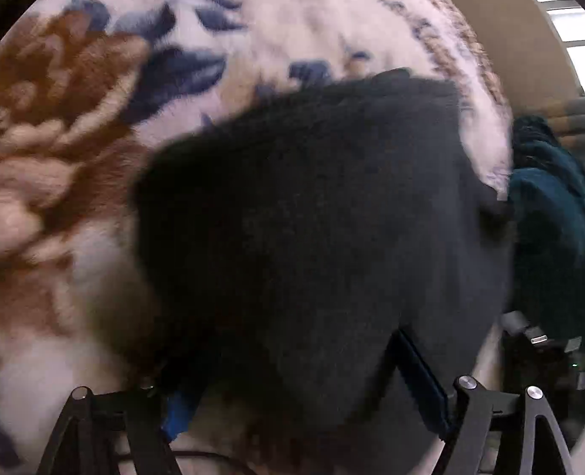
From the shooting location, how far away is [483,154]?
12.13 inches

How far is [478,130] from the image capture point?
31.1 cm

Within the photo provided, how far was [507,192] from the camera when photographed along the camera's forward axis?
0.370 m

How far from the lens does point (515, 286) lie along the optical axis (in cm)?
36.3

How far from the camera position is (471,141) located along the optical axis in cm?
28.0

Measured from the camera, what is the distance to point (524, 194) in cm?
34.5

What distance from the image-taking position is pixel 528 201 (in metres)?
0.336

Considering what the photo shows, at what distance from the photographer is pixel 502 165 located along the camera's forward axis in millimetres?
380
